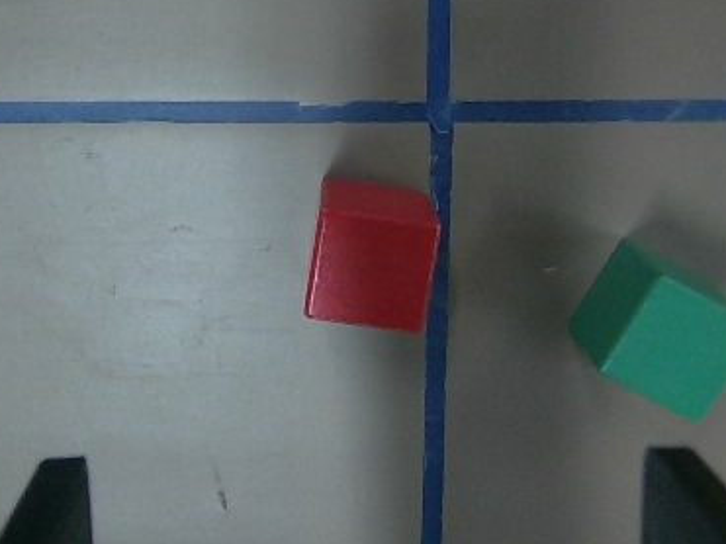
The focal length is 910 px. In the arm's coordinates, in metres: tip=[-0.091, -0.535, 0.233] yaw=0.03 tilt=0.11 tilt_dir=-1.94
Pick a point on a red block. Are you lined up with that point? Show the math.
Red block: at (376, 239)
Spot straight below the gripper: (341, 157)
Error right in the picture ≈ 0.013 m
Error up in the picture ≈ -0.023 m
Picture right, in the arm's axes = (cos(yaw), sin(yaw)) = (cos(0.03), sin(0.03)) = (1.000, 0.030)
Picture up, in the arm's axes = (-sin(yaw), cos(yaw)) = (-0.030, 1.000)
Move = error right × picture right + error up × picture up = 0.013 × (1.000, 0.030) + (-0.023) × (-0.030, 1.000) = (0.014, -0.023) m
New position = tip + move = (-0.091, -0.535) + (0.014, -0.023) = (-0.077, -0.558) m
Distance to move = √(0.014² + (-0.023)²) = 0.027 m
Lined up (within 0.02 m)? 0.027 ≥ 0.02, so no
